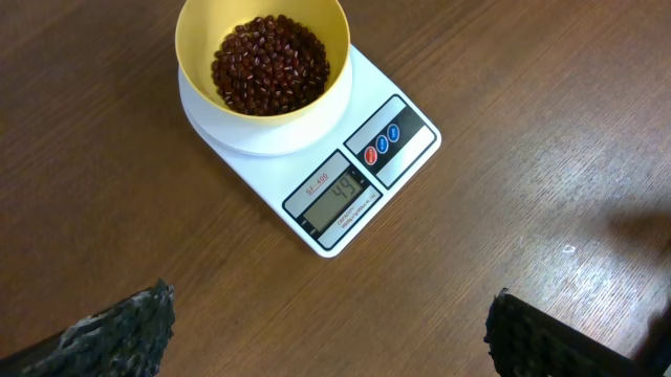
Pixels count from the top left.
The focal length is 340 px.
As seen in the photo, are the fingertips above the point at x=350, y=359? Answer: Yes
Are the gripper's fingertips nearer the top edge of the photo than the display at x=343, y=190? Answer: No
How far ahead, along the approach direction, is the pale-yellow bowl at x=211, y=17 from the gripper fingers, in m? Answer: Around 0.215 m
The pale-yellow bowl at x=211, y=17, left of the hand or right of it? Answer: Left
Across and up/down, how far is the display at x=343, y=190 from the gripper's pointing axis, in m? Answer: Right 0.006 m; down 0.055 m
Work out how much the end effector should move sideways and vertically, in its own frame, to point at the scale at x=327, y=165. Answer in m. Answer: Left 0.007 m; down 0.036 m
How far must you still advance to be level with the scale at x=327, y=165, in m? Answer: Around 0.195 m
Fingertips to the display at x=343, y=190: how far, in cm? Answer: Around 19.5 cm
